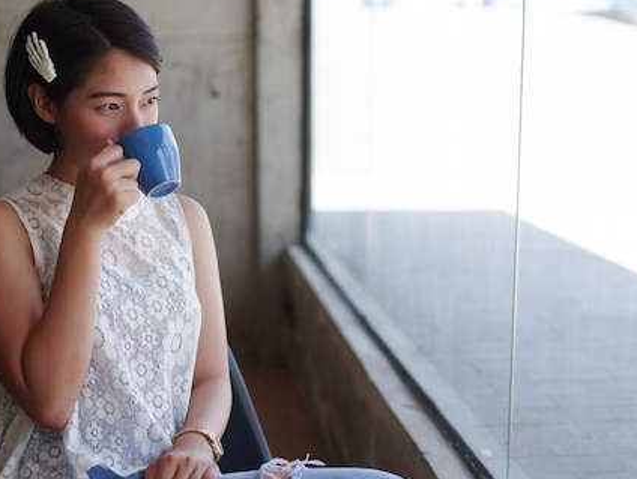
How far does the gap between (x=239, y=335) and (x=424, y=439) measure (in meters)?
2.48

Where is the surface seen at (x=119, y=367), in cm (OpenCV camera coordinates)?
(-27, 17, 137)

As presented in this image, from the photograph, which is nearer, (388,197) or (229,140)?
(388,197)

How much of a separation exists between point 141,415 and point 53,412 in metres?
0.13

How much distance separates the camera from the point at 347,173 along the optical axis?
3762 mm

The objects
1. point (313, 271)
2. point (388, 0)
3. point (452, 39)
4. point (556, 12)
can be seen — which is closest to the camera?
point (556, 12)

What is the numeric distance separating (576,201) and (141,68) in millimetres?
758

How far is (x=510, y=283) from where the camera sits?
2.03 meters

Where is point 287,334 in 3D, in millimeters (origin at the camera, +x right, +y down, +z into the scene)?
(-136, 415, 4411)

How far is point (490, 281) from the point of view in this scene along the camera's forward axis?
2.19 meters

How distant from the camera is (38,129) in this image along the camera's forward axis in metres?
1.53

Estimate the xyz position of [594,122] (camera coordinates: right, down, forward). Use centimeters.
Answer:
(44, -19, 162)

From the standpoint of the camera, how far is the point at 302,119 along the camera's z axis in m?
4.44

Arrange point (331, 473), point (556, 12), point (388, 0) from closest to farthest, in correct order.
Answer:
point (331, 473) → point (556, 12) → point (388, 0)

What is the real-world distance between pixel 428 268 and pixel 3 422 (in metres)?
1.56

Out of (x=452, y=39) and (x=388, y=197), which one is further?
(x=388, y=197)

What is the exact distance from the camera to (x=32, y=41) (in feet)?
4.69

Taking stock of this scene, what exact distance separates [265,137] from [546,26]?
8.94 ft

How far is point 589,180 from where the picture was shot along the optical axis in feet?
5.41

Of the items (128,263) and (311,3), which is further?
(311,3)

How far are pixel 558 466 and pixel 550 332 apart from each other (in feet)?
0.78

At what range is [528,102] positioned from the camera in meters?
1.88

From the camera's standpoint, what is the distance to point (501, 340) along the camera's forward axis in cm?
211
